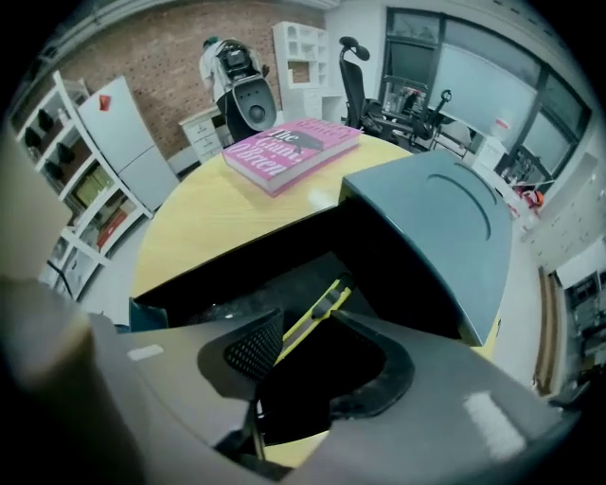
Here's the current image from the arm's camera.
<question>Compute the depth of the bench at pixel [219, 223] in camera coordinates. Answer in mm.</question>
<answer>Approx. 169 mm.</answer>
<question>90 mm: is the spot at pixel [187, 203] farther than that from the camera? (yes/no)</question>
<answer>Yes.</answer>
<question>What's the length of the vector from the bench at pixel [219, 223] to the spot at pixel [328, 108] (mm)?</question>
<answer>Approx. 3309 mm.</answer>
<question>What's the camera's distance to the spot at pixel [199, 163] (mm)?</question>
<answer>Approx. 1769 mm.</answer>
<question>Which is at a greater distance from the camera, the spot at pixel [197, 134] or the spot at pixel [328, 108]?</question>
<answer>The spot at pixel [328, 108].</answer>
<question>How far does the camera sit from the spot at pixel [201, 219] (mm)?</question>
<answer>Approx. 175 mm.</answer>
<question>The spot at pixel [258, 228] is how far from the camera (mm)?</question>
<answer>Approx. 161 mm.</answer>
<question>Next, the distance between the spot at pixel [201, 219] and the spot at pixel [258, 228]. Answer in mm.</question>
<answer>Approx. 95 mm.</answer>
